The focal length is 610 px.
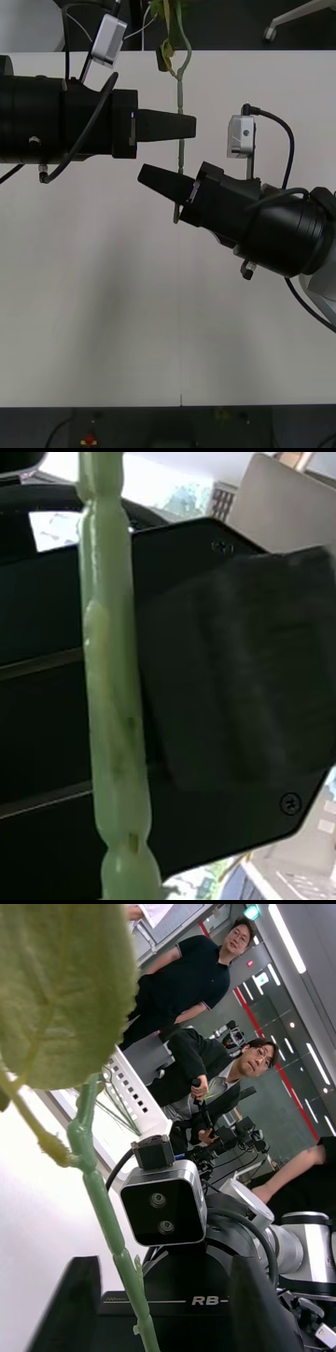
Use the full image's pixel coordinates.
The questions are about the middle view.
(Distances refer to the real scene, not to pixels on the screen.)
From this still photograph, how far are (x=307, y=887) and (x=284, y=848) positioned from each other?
4.07 inches

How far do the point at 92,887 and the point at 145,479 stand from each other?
4.749m

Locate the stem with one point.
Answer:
(117, 709)

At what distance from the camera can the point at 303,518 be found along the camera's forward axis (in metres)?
1.861

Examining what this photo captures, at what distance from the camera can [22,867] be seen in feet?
0.346

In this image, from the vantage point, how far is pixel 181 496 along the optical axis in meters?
4.583

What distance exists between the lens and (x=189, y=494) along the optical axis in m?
4.573

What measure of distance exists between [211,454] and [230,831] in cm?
436.4

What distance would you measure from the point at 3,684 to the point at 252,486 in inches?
74.38

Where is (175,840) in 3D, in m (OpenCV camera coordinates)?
(0.001, 0.030, 0.109)

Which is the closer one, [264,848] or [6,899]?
[6,899]

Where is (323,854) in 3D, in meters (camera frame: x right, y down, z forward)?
(0.198, 0.229, 0.767)

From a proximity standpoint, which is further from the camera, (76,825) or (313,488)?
(313,488)

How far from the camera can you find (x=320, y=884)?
0.704 meters

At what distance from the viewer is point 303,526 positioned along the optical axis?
6.155 ft

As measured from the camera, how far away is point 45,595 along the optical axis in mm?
115

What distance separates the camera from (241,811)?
4.44 inches

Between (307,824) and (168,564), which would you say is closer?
(168,564)
